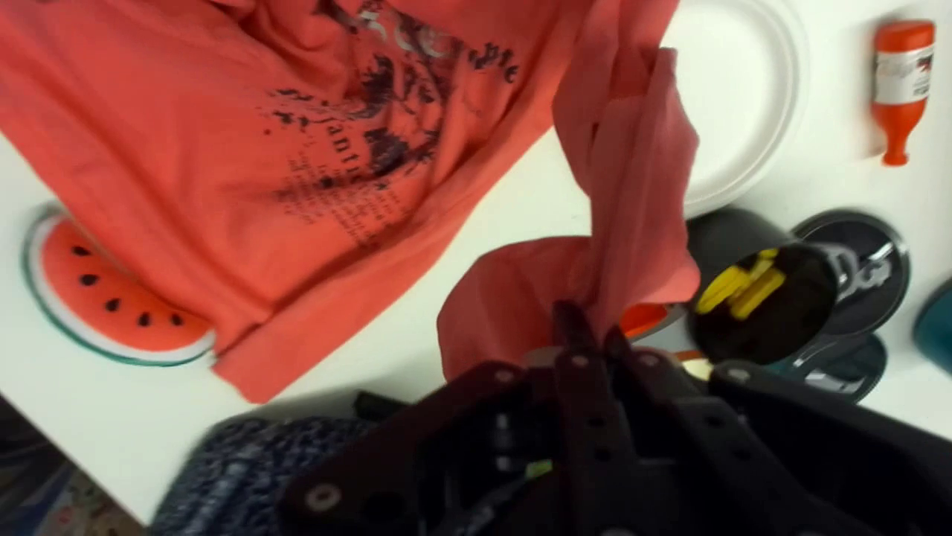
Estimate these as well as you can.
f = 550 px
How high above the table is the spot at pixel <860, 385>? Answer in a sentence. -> Its height is 3.4 centimetres.
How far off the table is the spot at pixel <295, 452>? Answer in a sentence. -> It's 4.2 centimetres up.
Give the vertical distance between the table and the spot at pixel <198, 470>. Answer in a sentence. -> It's 1.7 centimetres up.
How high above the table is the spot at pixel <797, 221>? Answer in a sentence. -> Its height is 0.0 centimetres.
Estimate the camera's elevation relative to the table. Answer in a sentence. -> The camera is at 38.4 centimetres.
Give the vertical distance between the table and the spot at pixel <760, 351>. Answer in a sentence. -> Its height is 8.6 centimetres.
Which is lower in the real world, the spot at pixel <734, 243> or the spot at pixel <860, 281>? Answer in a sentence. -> It's the spot at pixel <860, 281>.
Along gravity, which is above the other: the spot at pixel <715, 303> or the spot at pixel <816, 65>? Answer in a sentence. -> The spot at pixel <715, 303> is higher.
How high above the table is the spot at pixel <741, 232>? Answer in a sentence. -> It's 4.5 centimetres up.
